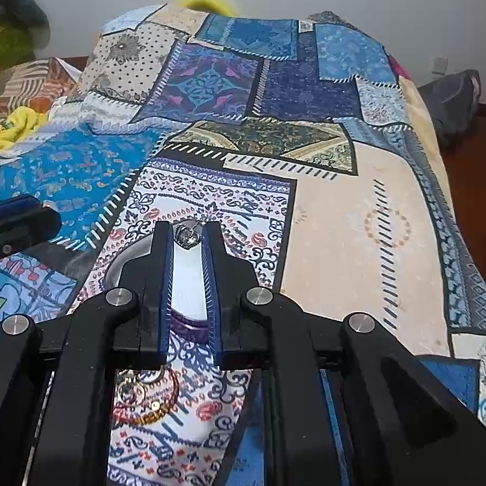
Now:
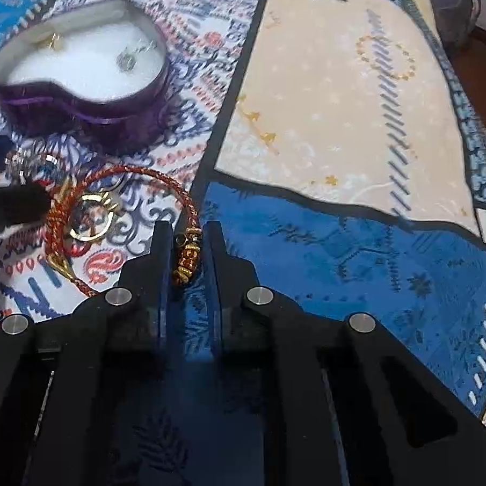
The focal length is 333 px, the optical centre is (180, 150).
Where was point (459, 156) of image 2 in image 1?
[440, 296]
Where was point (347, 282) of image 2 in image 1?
hidden
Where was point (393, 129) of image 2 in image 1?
[388, 293]
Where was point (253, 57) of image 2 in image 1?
[288, 253]
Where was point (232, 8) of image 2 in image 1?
[270, 206]
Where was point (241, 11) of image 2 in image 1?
[277, 208]
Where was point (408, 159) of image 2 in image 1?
[398, 314]
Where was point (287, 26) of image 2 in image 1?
[311, 217]
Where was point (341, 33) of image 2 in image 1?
[353, 214]
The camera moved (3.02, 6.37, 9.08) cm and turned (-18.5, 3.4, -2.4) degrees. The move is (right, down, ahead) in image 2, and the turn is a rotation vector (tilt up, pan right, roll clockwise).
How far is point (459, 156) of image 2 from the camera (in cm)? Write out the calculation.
Same point in image 1: (440, 296)
Lens distortion: too large to triangulate
Depth by eye ≈ 16.2 cm
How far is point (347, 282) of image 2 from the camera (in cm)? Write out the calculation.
Same point in image 1: hidden, so can't triangulate
Depth by eye ≈ 10.9 cm
